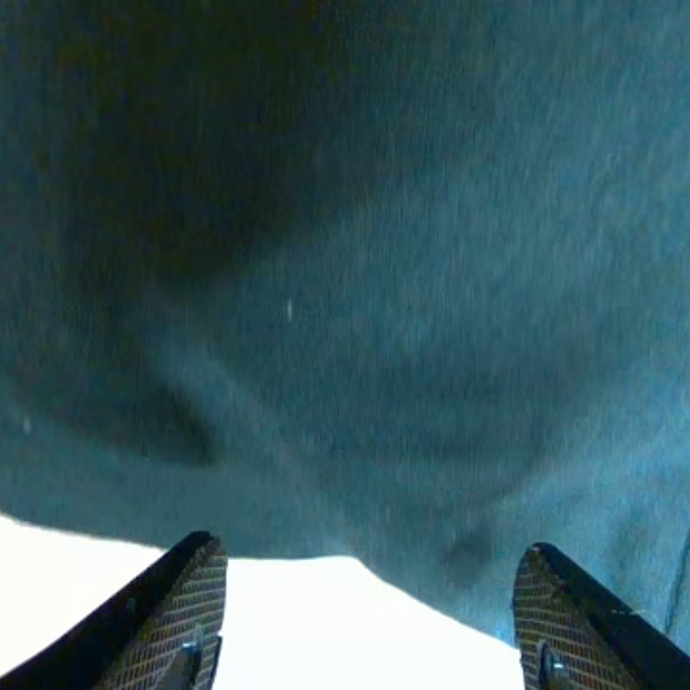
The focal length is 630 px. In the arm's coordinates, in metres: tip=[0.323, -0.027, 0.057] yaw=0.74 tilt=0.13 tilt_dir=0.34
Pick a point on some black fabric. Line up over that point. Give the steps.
Black fabric: pixel (418, 286)
Where the gripper would land: (343, 375)
Error right in the picture: about 0.016 m
Error up in the picture: about 0.022 m
Picture right, in the arm's axes = (cos(yaw), sin(yaw)) = (cos(0.74), sin(0.74)) = (0.738, 0.674)
Picture up, in the arm's axes = (-sin(yaw), cos(yaw)) = (-0.674, 0.738)
Move = error right * picture right + error up * picture up = 0.016 * (0.738, 0.674) + 0.022 * (-0.674, 0.738) = (-0.003, 0.027) m
Target = tip + move = (0.323, -0.027) + (-0.003, 0.027) = (0.320, 0.000) m
Length of the move = sqrt((-0.003)^2 + 0.027^2) = 0.027 m
Already lined up (within 0.02 m)? 0.027 >= 0.02, so no
